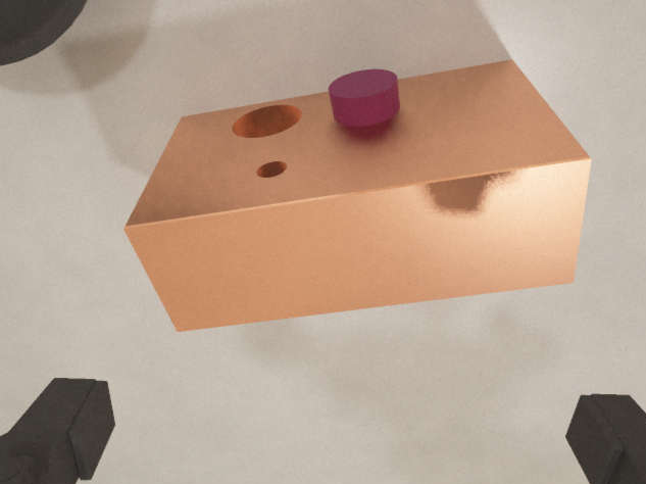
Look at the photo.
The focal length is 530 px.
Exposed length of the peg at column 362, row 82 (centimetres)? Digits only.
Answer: 1.0
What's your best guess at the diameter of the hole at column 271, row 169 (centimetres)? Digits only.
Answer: 1.0
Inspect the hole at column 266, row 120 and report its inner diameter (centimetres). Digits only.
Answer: 2.7
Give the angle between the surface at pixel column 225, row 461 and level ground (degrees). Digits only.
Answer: 0
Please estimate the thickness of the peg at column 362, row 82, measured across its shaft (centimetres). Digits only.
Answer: 2.4
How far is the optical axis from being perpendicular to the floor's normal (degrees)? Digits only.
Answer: 52
